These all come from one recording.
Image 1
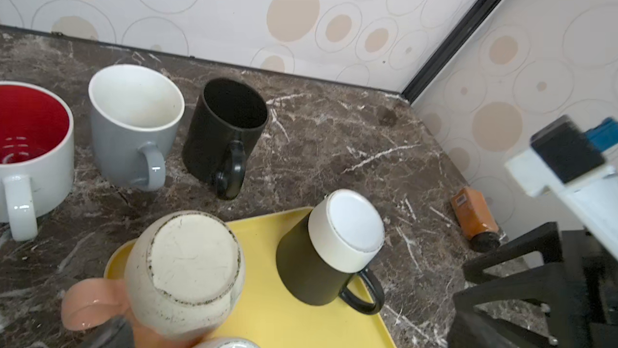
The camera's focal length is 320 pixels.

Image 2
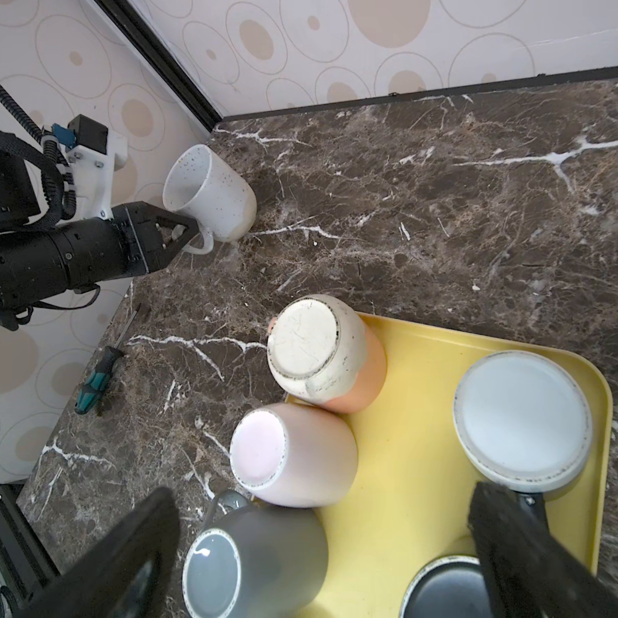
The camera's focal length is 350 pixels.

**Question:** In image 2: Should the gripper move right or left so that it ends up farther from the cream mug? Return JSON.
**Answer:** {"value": "right"}

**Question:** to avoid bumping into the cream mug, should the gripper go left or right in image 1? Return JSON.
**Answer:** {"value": "right"}

